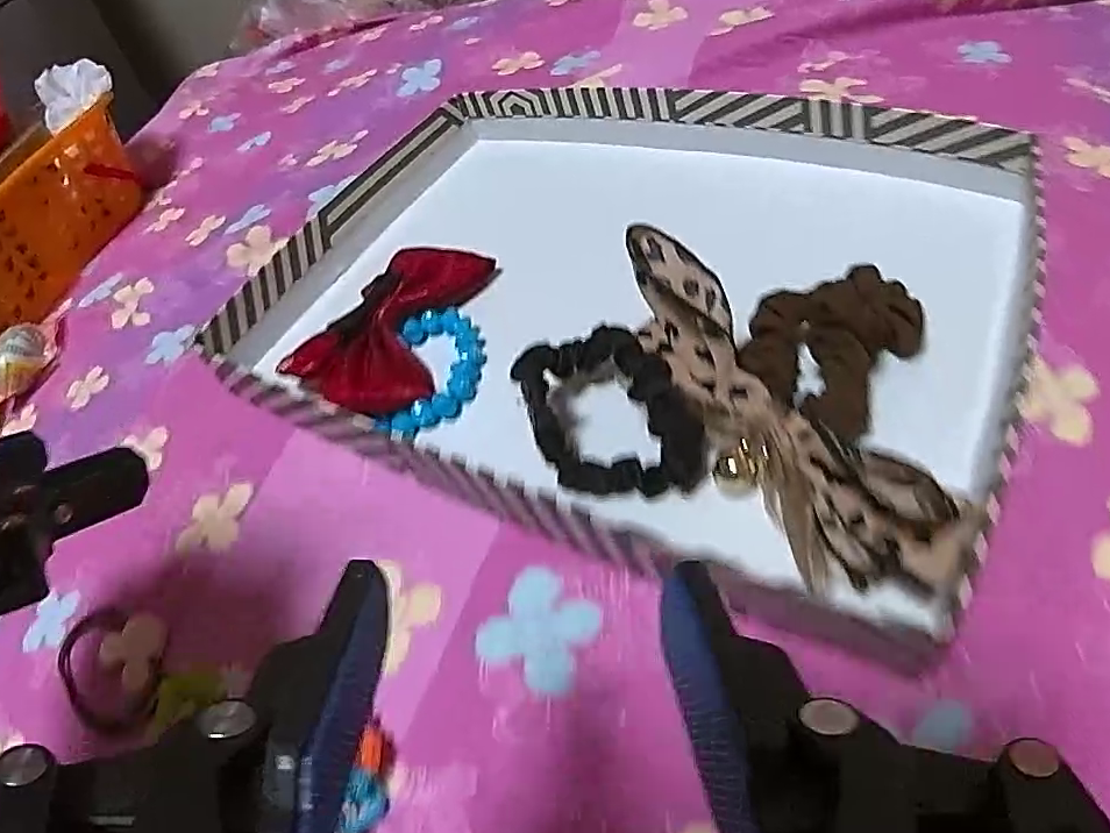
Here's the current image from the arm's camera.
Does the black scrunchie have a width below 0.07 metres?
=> yes
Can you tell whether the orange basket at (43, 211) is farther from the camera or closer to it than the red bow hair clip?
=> farther
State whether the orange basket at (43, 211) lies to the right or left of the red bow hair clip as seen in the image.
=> left
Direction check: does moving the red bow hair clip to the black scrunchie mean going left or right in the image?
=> right
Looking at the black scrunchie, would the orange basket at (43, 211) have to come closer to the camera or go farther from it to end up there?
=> closer
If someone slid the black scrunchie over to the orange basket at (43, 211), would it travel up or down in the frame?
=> up
